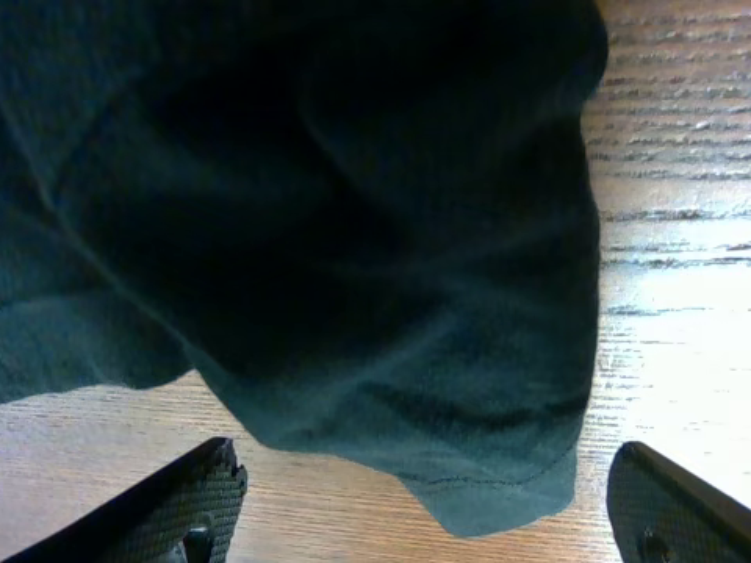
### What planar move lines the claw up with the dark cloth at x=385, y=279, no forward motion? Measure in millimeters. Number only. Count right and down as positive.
-6, -37

